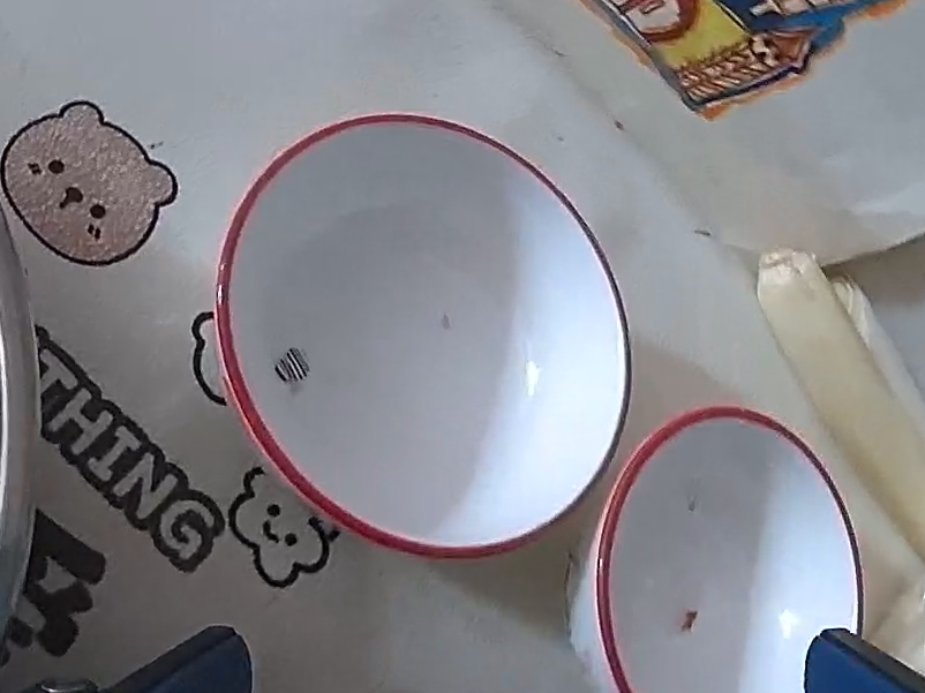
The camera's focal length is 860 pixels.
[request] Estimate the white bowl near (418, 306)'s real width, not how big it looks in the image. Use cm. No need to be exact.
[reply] About 9 cm
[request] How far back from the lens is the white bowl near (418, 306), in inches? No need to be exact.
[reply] About 7 in
